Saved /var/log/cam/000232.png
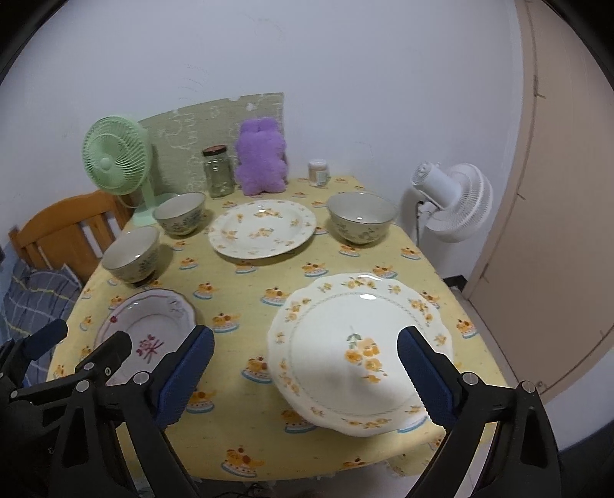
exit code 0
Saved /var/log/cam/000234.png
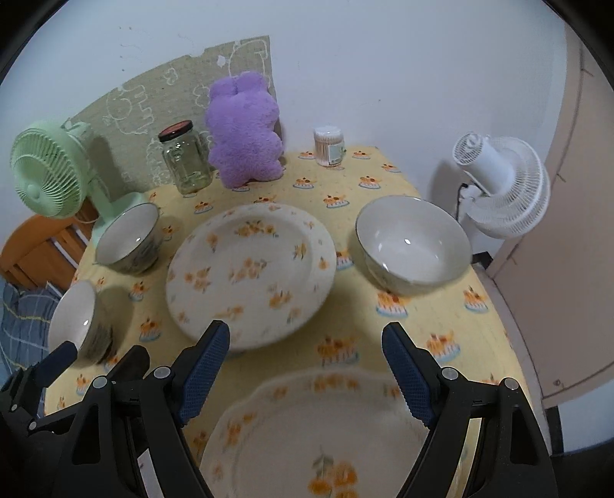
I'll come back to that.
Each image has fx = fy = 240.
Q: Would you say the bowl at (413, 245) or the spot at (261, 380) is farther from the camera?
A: bowl at (413, 245)
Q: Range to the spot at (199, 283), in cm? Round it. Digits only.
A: 27
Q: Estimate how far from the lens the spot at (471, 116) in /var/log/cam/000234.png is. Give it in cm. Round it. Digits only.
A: 45
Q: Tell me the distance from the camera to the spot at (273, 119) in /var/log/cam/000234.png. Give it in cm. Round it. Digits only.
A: 36
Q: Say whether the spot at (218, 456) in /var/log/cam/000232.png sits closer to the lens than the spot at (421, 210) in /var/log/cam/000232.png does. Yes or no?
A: yes
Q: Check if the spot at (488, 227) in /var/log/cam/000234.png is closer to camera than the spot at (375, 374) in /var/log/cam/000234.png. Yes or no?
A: no
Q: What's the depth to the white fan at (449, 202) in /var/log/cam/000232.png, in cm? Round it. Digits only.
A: 63
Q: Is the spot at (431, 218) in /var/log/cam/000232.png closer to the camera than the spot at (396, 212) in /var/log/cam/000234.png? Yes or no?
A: no
